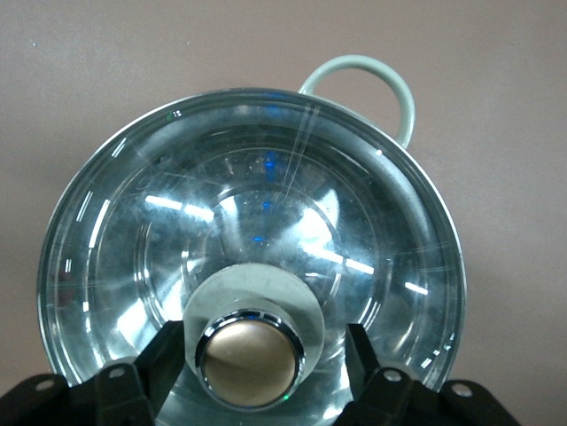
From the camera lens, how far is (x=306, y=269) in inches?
10.09

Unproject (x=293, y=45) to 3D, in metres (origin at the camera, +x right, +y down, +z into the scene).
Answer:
(0.007, -0.153, 0.305)

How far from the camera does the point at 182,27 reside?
0.300 meters

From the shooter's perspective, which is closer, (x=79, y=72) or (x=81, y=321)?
(x=81, y=321)

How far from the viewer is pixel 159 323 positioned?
0.778 feet

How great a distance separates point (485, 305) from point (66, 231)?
0.364 m

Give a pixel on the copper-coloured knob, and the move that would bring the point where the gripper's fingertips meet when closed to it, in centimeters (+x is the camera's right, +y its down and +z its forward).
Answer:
(251, 361), offset (-0.3, -0.6, -3.1)

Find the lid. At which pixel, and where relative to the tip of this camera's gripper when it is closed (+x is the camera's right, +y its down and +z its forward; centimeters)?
[265,203], offset (-0.5, -7.2, 8.5)

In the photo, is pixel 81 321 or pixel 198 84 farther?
pixel 198 84

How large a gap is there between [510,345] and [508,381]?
0.126 feet

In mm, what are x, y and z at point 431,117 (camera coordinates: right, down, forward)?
(135, -92, 317)

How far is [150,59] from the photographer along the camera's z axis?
0.303 metres

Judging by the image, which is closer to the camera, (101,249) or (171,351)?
(171,351)

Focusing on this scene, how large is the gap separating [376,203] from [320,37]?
179 millimetres

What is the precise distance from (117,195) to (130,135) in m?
0.038

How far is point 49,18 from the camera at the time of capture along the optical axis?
0.296 meters

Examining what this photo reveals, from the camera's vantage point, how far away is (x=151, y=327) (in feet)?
0.757

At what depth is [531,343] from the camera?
34.7cm

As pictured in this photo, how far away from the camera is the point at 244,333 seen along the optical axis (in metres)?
0.132
